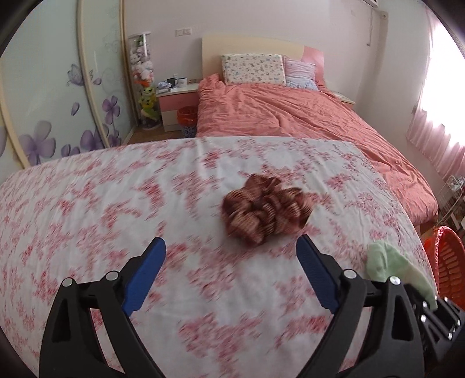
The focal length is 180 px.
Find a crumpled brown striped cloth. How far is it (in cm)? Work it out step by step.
Pixel: (266, 208)
Endpoints: (228, 193), (300, 230)
Size in pixels = sqrt((300 - 228)**2 + (230 - 193)**2) = 81 px
Actual size ~ 8.0 cm
Depth = focal length * actual size / size in pixels = 180 * 8.0 / 81 = 17.8 cm
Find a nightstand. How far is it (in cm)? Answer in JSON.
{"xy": [177, 104], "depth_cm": 158.7}
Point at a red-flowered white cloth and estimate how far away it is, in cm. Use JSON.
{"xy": [116, 203], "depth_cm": 19.9}
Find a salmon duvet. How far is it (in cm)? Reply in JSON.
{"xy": [291, 116], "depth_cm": 107.4}
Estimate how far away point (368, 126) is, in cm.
114.3
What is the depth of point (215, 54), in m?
1.489
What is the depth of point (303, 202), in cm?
16.9
